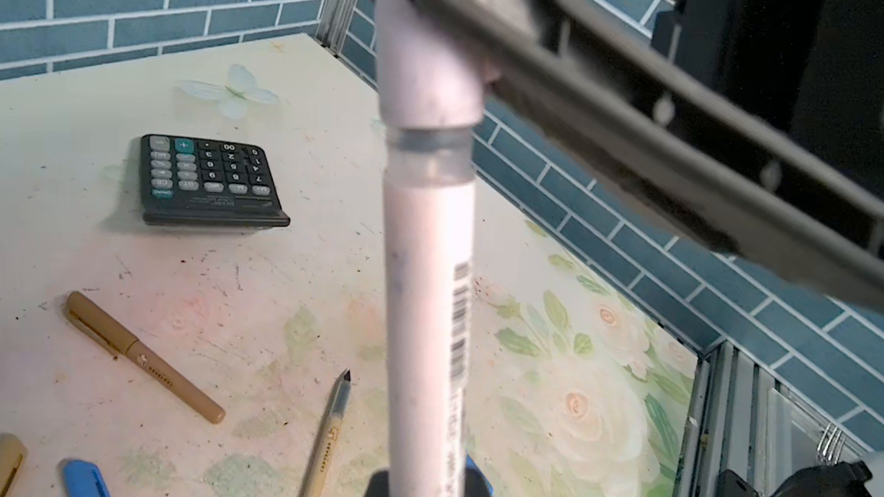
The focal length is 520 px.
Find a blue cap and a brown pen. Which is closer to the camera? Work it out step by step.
Blue cap: pixel (87, 491), depth ~ 30.3 cm
Brown pen: pixel (87, 316), depth ~ 37.2 cm
Comparison: 30.3 < 37.2
Closer: blue cap
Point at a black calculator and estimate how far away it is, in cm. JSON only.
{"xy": [206, 180], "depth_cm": 49.0}
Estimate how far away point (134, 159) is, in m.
0.503
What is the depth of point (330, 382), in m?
0.425
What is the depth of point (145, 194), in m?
0.449
